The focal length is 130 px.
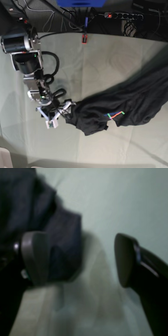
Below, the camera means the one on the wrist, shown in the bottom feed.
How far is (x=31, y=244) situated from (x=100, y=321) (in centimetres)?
10.2

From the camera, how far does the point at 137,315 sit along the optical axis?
0.122 m

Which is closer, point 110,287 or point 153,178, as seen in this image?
point 110,287

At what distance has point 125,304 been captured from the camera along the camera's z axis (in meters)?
0.127

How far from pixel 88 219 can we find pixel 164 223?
0.087 m

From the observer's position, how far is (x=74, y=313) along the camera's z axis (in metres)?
0.133

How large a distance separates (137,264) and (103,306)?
7.5 cm

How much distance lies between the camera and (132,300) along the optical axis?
12.7cm

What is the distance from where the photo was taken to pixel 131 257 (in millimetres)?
79

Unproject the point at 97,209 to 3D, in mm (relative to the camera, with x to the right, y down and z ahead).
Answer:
(17, -54, 163)

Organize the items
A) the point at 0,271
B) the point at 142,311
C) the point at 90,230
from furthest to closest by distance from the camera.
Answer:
the point at 90,230, the point at 142,311, the point at 0,271

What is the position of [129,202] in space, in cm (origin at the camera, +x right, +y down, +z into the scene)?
(5.6, -6.1, 15.9)

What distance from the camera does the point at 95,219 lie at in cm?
15.9

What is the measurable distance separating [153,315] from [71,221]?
113mm

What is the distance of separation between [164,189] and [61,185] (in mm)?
133

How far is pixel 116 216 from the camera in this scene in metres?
0.156

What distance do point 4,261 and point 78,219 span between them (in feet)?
0.303

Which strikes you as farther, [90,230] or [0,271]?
[90,230]

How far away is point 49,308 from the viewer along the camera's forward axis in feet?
0.452

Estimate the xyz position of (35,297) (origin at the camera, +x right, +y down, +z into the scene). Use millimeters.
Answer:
(-54, 51, 143)

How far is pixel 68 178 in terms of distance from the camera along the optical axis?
0.598ft

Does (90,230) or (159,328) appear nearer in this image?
(159,328)

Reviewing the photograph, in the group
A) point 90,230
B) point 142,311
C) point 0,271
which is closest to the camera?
point 0,271
